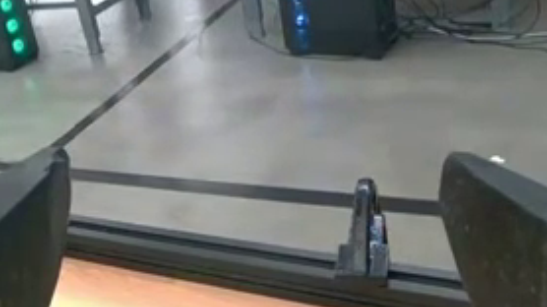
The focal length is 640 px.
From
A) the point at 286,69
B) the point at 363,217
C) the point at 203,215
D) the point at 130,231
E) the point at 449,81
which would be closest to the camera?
the point at 363,217

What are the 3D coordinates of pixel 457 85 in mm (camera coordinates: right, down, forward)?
(676, -258, 2446)

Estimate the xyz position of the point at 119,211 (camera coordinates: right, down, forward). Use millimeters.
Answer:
(-476, 177, 1941)

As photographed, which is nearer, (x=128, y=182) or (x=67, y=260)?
(x=67, y=260)

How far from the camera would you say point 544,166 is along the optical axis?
193.0cm

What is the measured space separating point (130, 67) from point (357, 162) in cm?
147.7

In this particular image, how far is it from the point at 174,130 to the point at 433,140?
0.93 m

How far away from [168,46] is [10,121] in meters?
0.94

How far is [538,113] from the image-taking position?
2.20m

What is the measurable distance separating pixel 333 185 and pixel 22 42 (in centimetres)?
221.8

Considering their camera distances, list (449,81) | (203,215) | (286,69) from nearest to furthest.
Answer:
1. (203,215)
2. (449,81)
3. (286,69)

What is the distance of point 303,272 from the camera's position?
0.34 m

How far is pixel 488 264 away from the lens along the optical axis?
98 mm

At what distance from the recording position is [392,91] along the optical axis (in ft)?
8.06

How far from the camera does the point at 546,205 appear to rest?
0.09 metres

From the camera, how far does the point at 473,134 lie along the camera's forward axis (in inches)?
83.48

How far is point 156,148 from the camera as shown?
7.485 ft

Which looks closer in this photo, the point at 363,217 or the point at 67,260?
the point at 363,217

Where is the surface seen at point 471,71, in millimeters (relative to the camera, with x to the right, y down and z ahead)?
(753, -320, 2531)

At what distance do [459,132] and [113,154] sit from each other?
3.903 feet

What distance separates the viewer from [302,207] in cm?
185.5

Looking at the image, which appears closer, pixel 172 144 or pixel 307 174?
pixel 307 174

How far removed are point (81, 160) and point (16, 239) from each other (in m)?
2.28
